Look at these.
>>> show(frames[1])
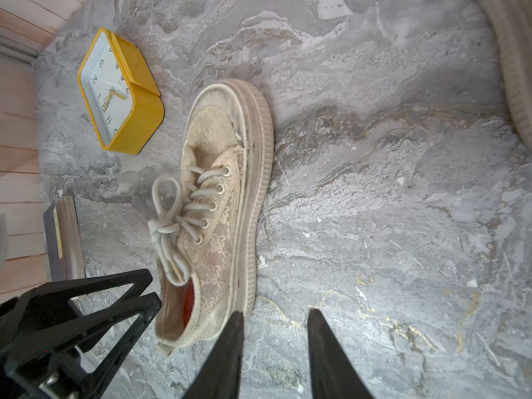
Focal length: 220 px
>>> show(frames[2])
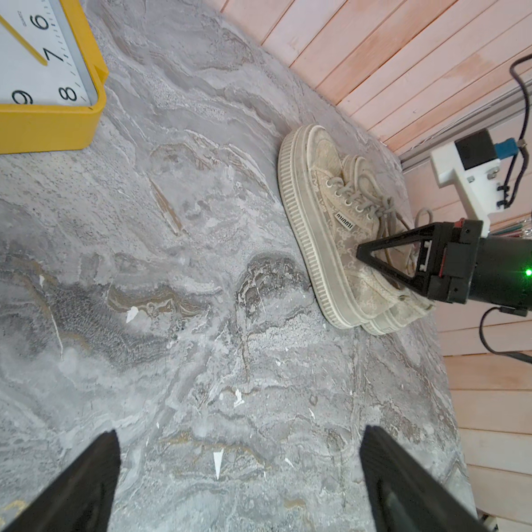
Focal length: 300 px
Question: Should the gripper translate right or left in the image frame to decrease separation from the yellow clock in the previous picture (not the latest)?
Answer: left

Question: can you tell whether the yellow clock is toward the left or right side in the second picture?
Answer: left

